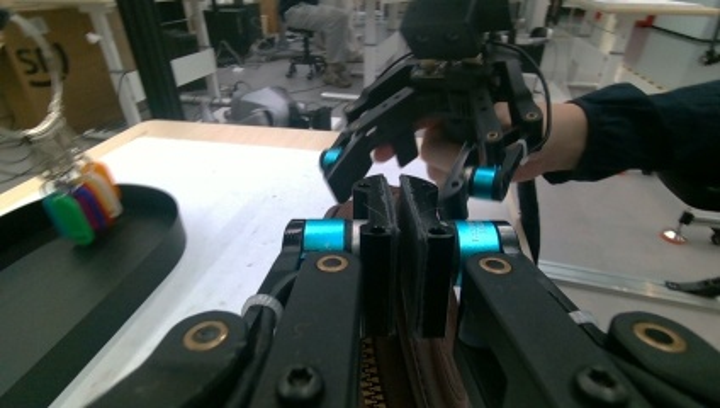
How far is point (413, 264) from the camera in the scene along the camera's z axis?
0.291 feet

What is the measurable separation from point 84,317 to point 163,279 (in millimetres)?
70

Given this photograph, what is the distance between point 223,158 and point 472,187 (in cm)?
37.8

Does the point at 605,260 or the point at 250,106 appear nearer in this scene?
the point at 605,260

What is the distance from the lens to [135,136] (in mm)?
542

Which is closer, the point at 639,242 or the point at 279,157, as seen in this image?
the point at 279,157

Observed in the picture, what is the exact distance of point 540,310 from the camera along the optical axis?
6.1 cm

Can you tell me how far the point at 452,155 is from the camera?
0.776 feet

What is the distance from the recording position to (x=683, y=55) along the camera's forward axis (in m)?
2.717

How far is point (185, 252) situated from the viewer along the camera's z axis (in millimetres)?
317

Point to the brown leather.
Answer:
[406,374]

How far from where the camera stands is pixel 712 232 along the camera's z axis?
1.584 metres

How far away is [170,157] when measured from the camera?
47.9 cm

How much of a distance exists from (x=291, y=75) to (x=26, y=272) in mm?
3422

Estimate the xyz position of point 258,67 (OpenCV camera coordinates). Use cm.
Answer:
(-101.6, -137.3, 368.6)

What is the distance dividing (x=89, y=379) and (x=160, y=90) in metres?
1.261

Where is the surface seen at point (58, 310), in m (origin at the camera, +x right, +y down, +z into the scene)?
(-0.216, 0.076, 0.262)

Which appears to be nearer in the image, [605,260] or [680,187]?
[680,187]
